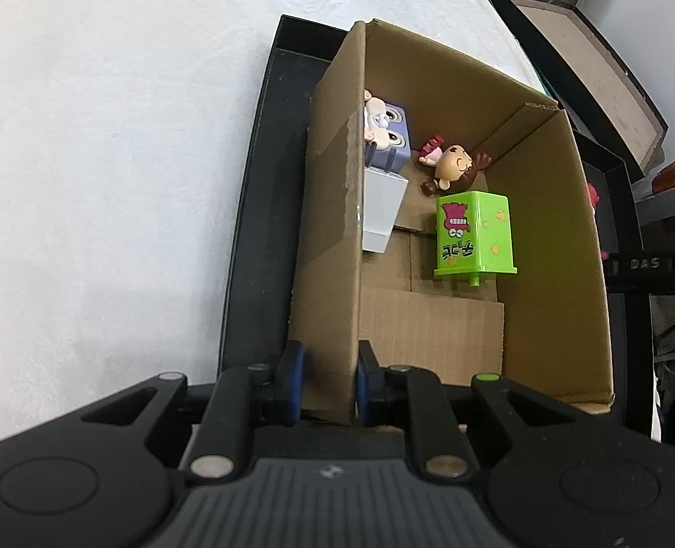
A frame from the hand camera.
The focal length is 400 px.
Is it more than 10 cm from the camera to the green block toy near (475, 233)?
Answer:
Yes
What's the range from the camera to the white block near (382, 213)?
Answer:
23.4 cm
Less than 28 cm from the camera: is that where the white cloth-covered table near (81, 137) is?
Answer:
Yes
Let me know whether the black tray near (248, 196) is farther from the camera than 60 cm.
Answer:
No
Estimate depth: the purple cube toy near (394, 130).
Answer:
24.0 cm
